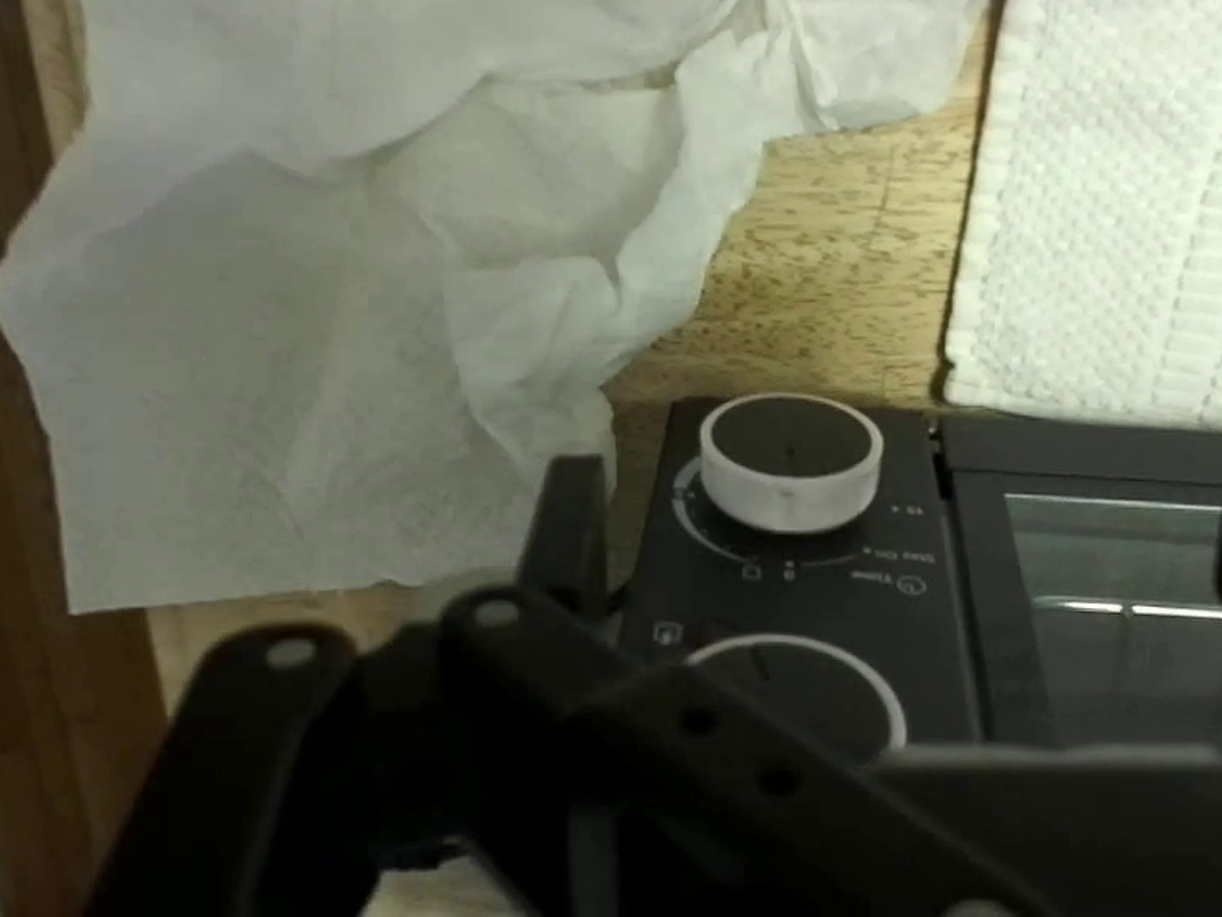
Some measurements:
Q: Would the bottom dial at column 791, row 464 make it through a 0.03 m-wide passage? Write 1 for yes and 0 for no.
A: 0
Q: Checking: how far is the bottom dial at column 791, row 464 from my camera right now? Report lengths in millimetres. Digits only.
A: 258
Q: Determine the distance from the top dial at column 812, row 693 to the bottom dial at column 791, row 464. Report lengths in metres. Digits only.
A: 0.070
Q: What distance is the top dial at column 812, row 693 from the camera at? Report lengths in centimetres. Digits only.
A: 19.6
